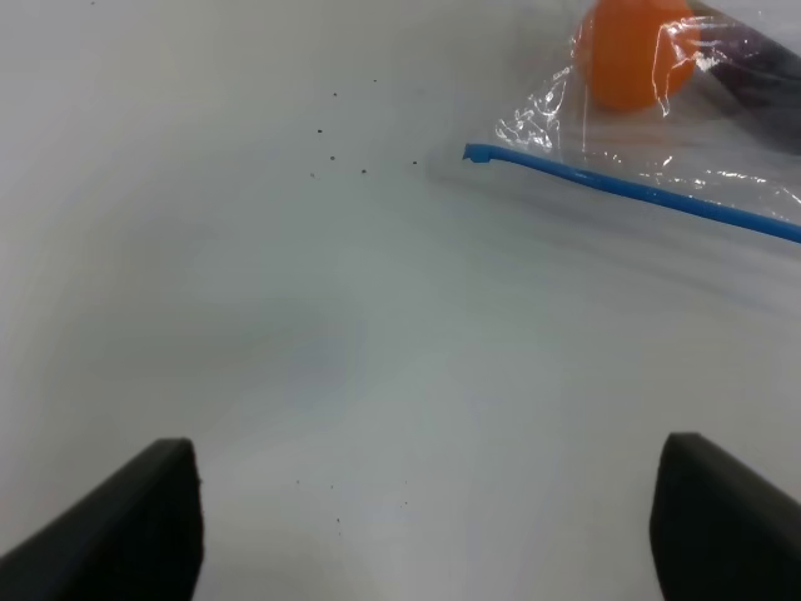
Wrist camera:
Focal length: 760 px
To get my fingers lined up with the blue strip, which way and how far do I move sideways? Round it.
Answer:
right: 5cm
how much further forward from the jaw tips to the blue strip
Round it.
Answer:
41cm
